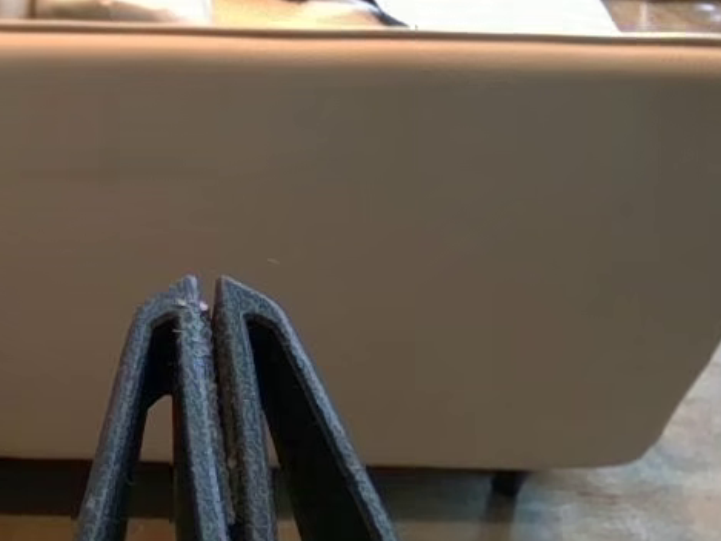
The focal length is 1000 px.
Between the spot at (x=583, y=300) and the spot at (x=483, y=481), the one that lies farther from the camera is the spot at (x=483, y=481).
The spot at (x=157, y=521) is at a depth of 120.1 cm.
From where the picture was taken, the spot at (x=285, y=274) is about 90.8 cm away.
